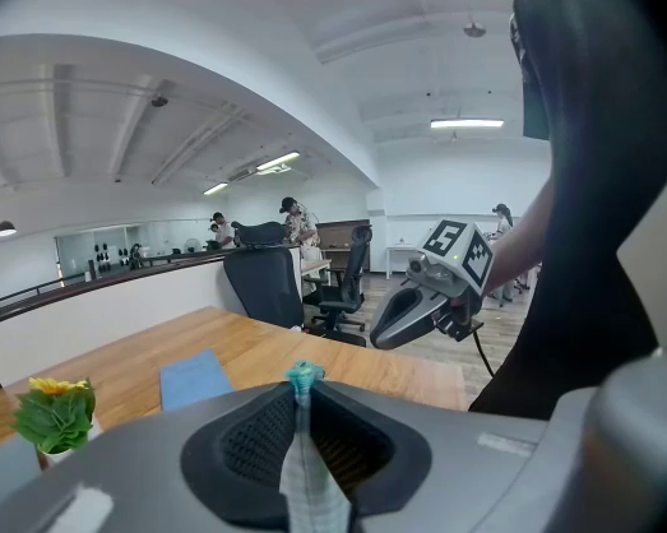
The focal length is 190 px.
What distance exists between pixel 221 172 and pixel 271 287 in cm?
514.6

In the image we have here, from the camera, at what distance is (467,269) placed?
0.210m

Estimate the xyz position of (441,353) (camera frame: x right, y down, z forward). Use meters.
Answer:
(1.061, 0.805, 1.656)

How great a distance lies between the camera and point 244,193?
526.1cm

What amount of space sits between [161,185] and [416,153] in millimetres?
6430

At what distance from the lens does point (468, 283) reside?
0.212 metres

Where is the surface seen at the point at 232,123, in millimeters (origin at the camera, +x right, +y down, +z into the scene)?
(-1698, -2657, 2791)

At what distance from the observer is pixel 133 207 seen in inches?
130.68

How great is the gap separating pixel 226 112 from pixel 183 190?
332.0 cm

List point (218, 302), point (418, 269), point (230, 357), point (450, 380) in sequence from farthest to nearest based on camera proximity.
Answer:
point (218, 302) > point (230, 357) > point (450, 380) > point (418, 269)

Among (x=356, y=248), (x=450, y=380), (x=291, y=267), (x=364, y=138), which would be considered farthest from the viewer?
(x=364, y=138)

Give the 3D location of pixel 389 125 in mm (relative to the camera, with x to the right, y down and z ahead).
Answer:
(1114, -2645, 3252)

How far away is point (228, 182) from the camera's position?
4.688 m

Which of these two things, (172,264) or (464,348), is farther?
(464,348)

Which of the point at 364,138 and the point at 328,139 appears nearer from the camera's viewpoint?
the point at 328,139

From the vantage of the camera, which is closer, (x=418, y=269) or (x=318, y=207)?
(x=418, y=269)

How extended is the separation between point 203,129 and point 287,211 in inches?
99.81

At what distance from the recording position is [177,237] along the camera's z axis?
437.4cm

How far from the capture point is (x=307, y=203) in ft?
15.887

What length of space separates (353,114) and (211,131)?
2599 millimetres

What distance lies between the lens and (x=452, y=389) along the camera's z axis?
331 mm

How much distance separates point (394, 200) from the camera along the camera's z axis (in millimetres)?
4170

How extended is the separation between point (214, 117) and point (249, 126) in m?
0.664
